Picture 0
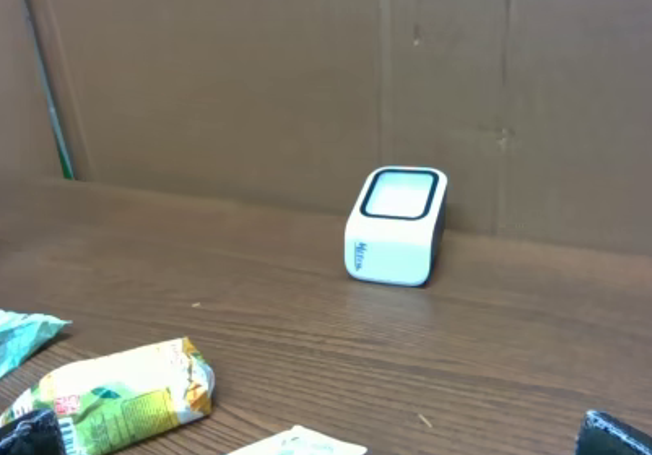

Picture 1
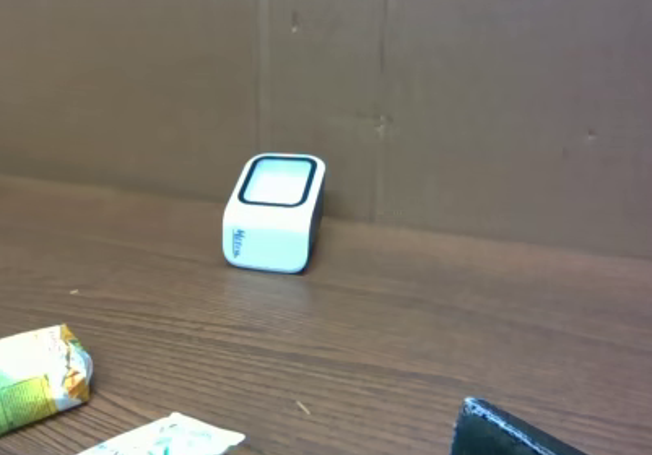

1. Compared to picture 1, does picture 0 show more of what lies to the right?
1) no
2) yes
1) no
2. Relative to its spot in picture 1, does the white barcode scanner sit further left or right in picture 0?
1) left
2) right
2) right
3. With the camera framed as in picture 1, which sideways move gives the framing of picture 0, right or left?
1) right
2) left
2) left
